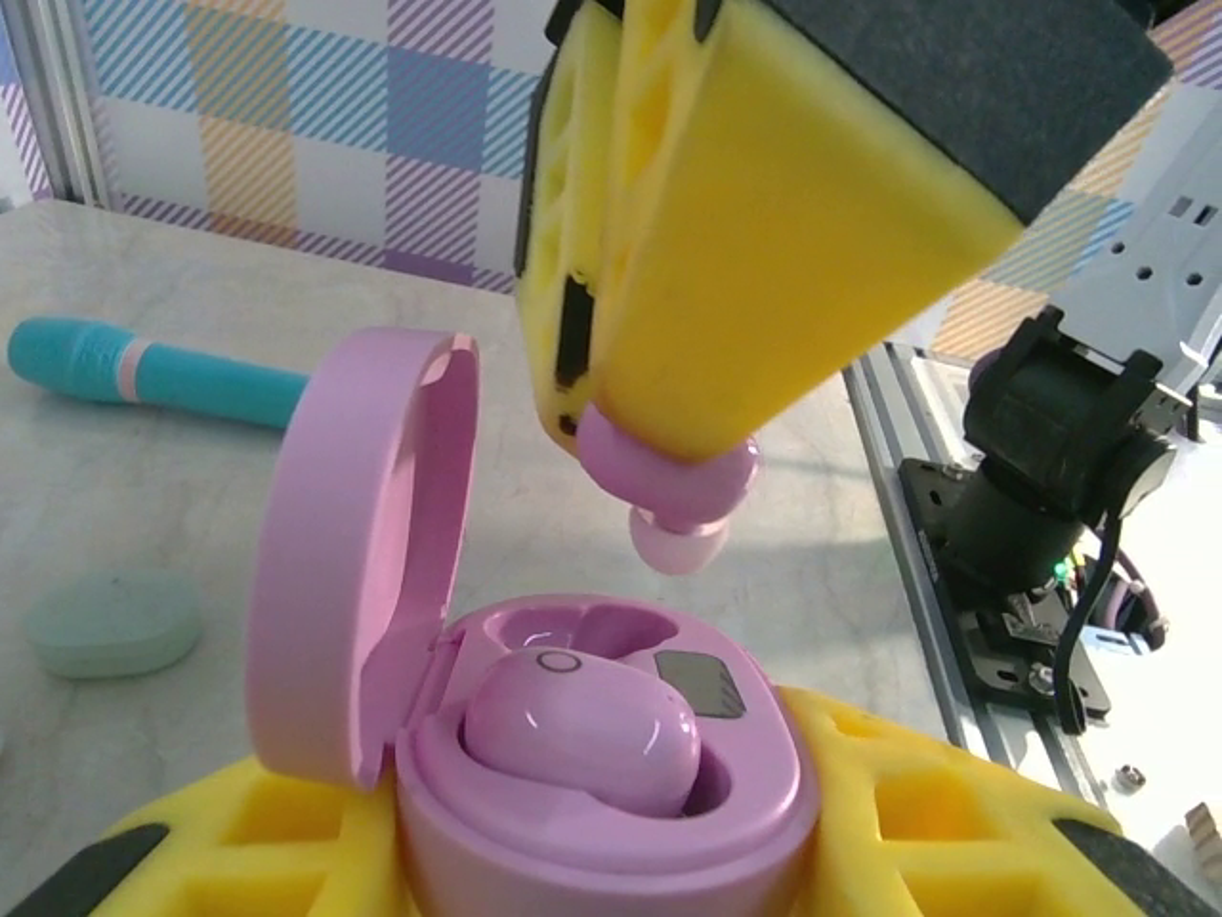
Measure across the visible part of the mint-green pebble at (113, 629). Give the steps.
True size ≈ 4.3 cm
Edges: (110, 571), (117, 680)
Size in the image = √((117 - 110)² + (680 - 571)²) = 109 px
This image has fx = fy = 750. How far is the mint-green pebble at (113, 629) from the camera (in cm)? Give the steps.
Distance = focal length × true size / size in the image = 750 × 4.3 / 109 = 29.6 cm
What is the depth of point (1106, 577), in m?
0.352
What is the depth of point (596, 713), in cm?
6.3
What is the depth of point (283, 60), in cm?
63.6
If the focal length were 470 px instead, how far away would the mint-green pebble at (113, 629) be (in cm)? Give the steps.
Distance = focal length × true size / size in the image = 470 × 4.3 / 109 = 18.5 cm
